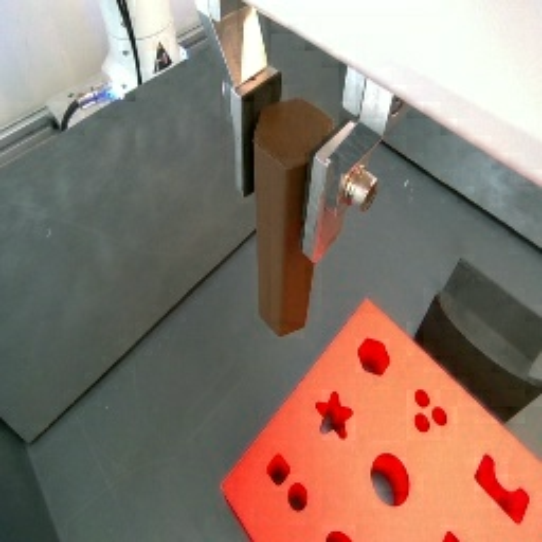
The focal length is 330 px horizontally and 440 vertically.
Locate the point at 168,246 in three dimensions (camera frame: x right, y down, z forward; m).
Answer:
(-0.123, -0.026, 0.425)

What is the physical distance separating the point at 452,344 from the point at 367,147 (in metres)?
0.353

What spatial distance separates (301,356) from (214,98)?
26.7cm

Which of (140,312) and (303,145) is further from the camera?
(140,312)

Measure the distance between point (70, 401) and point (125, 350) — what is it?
2.92 inches

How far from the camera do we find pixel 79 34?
651mm

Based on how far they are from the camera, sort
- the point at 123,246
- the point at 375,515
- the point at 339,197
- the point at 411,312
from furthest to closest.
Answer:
the point at 411,312 > the point at 123,246 > the point at 375,515 > the point at 339,197

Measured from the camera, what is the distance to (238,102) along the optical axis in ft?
0.415

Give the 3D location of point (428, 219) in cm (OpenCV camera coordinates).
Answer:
(26.6, -6.6, 53.4)

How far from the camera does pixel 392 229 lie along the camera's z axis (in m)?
0.523

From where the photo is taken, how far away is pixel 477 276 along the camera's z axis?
43.7cm

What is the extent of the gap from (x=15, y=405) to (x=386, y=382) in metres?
0.398

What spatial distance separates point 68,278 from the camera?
0.344m

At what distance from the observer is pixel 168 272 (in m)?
0.437

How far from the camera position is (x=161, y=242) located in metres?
0.415

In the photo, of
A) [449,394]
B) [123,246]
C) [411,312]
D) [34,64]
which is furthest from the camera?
[34,64]

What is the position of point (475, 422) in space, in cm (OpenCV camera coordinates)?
(21.4, 11.3, 33.3)

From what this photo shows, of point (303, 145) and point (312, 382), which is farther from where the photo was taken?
point (312, 382)

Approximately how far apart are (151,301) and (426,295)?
0.377 metres

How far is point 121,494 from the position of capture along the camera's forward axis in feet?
1.156

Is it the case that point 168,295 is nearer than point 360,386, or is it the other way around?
point 360,386

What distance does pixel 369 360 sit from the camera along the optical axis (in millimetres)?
401

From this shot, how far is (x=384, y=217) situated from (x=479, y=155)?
15.7 centimetres
